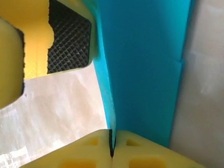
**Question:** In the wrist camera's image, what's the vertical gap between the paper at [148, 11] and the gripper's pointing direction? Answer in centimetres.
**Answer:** Target offset 5.0 cm up.

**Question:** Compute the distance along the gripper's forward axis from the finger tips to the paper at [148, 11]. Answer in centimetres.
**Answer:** 0.6 cm in the pointing direction.

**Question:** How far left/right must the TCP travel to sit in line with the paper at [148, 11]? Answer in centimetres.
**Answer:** 1.1 cm right, more or less.

